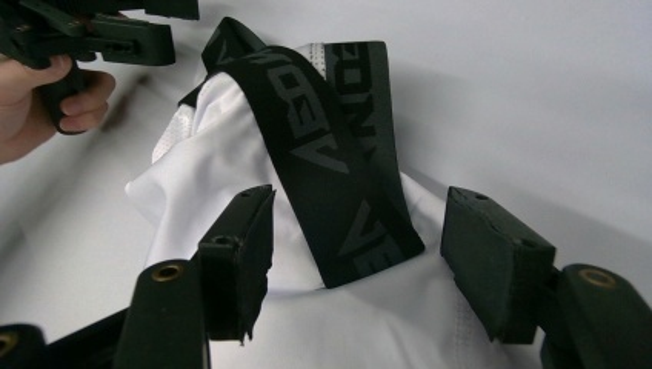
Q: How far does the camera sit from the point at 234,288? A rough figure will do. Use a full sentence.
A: Along the camera's viewing axis, the point at 234,288 is 7 centimeters out.
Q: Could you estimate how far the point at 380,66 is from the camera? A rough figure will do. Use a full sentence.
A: The distance from the camera to the point at 380,66 is 15 centimeters.
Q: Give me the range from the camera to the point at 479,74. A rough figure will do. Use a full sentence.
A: The estimated depth of the point at 479,74 from the camera is 17 centimeters.
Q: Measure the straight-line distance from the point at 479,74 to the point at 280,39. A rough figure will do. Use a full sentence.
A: Going straight from the point at 479,74 to the point at 280,39 covers 14 centimeters.
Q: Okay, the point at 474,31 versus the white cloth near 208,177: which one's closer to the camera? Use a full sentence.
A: Between the white cloth near 208,177 and the point at 474,31, the nearer to the camera turns out to be the white cloth near 208,177.
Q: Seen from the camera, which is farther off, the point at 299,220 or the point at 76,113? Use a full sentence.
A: From the camera's viewpoint, the farther of the point at 299,220 and the point at 76,113 is the point at 76,113.
